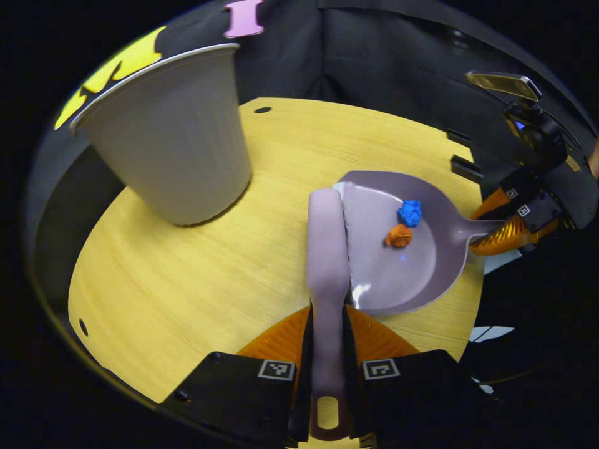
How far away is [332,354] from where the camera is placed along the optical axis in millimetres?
102

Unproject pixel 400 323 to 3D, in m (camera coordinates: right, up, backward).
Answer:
(0.112, -0.131, -0.180)

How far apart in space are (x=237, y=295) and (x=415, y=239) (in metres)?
0.243

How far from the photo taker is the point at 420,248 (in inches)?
8.82

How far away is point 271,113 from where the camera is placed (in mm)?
514

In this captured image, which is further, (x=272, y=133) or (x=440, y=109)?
(x=440, y=109)

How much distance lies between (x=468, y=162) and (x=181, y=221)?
22.66 inches

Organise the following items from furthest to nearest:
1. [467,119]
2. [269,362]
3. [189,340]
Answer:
[467,119]
[189,340]
[269,362]

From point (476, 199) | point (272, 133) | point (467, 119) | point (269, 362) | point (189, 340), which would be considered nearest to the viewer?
point (269, 362)

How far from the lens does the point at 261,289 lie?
0.724 feet

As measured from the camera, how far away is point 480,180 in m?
0.296

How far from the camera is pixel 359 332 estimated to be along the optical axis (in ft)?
0.335

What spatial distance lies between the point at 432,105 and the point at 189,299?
49.94 inches

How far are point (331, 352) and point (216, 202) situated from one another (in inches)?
9.53

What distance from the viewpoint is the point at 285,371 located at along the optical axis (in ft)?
0.211

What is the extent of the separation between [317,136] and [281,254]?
323 millimetres

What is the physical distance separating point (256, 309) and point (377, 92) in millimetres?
1088

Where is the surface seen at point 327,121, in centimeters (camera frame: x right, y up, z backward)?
(6.4, 30.8, -45.9)

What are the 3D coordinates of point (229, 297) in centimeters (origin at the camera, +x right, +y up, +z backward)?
(-8.6, -9.7, -21.5)

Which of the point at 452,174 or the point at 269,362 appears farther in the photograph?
the point at 452,174

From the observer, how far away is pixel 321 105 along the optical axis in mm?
544

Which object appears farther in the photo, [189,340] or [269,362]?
[189,340]

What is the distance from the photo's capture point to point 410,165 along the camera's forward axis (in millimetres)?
347
